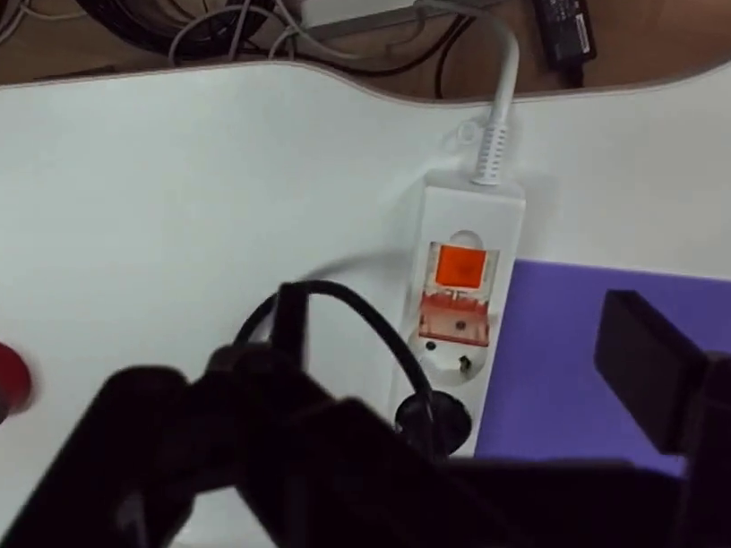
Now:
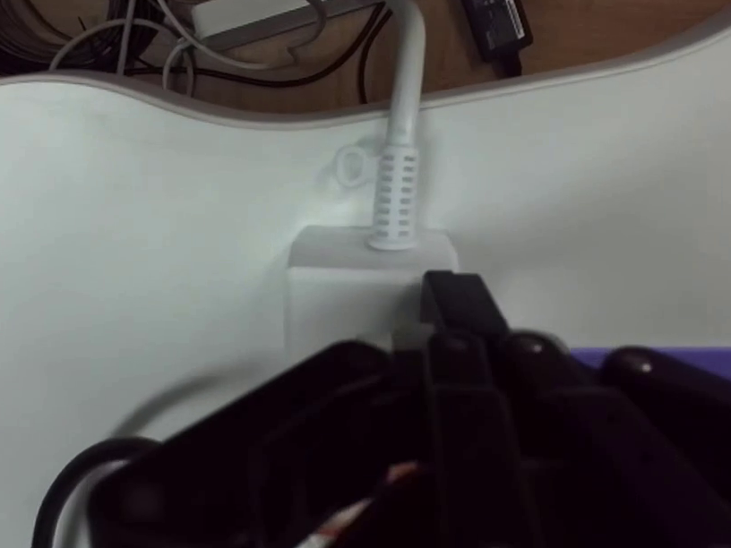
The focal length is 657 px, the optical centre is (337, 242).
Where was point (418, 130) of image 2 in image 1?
[509, 115]
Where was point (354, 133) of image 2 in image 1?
[468, 114]
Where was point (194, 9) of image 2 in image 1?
[304, 2]
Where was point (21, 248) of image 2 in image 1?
[254, 164]
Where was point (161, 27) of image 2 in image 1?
[271, 14]
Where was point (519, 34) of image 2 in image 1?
[584, 49]
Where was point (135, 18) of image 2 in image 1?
[251, 5]
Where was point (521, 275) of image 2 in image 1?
[563, 213]
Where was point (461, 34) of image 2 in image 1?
[533, 44]
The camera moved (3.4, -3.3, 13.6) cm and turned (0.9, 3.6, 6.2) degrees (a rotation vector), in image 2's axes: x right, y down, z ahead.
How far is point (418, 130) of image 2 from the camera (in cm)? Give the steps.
In image 1: (509, 115)
Lens distortion: small
With the camera's turn undone = (509, 115) rotated by (-0.9, -3.6, -6.2) degrees = (451, 112)
Parallax in x = 451 - 418 = 33 px
Pixels from centre = 451 - 337 = 114 px
Depth = (focal length · move right - pixels from centre · move ahead) / parallax = (657 · 3.4 - 114 · 13.6) / 33 = (2233.8 - 1550.4) / 33 = 683.4 / 33 = 20.7 cm
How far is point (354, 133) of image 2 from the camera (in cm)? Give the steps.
In image 1: (468, 114)
Lens distortion: small
With the camera's turn undone = (468, 114) rotated by (-0.9, -3.6, -6.2) degrees = (412, 115)
Parallax in x = 412 - 354 = 58 px
Pixels from centre = 412 - 337 = 75 px
Depth = (focal length · move right - pixels from centre · move ahead) / parallax = (657 · 3.4 - 75 · 13.6) / 58 = (2233.8 - 1020) / 58 = 1213.8 / 58 = 20.9 cm
